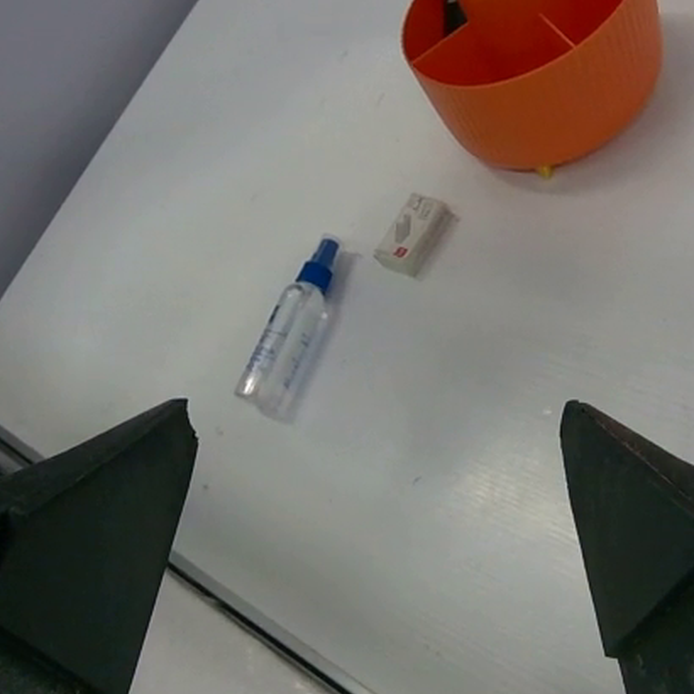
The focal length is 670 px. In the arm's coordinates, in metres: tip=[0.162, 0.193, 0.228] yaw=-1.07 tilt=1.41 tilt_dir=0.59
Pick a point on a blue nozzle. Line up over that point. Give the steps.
Blue nozzle: at (315, 271)
Going straight down, the gripper lands at: (608, 573)
Offset right in the image ≈ -0.164 m
Offset up in the image ≈ 0.208 m
Image right, in the arm's axes = (cos(yaw), sin(yaw)) = (cos(-1.07), sin(-1.07)) = (0.480, -0.877)
Image up, in the arm's axes = (-sin(yaw), cos(yaw)) = (0.877, 0.480)
Move = offset right * image right + offset up * image up = -0.164 * (0.480, -0.877) + 0.208 * (0.877, 0.480) = (0.104, 0.244) m
Target = tip + move = (0.162, 0.193) + (0.104, 0.244) = (0.266, 0.437) m
Distance to move = sqrt(0.104^2 + 0.244^2) = 0.265 m
Lined up before the move (within 0.02 m)? 0.265 >= 0.02, so no
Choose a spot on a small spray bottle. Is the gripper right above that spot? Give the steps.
Small spray bottle: at (281, 356)
Going straight down, the gripper lands at: (608, 573)
Offset right in the image ≈ -0.188 m
Offset up in the image ≈ 0.150 m
Image right, in the arm's axes = (cos(yaw), sin(yaw)) = (cos(-1.07), sin(-1.07)) = (0.480, -0.877)
Image up, in the arm's axes = (-sin(yaw), cos(yaw)) = (0.877, 0.480)
Move = offset right * image right + offset up * image up = -0.188 * (0.480, -0.877) + 0.150 * (0.877, 0.480) = (0.041, 0.237) m
Target = tip + move = (0.162, 0.193) + (0.041, 0.237) = (0.203, 0.430) m
Distance to move = sqrt(0.041^2 + 0.237^2) = 0.241 m
Lined up (within 0.02 m)? 0.241 >= 0.02, so no
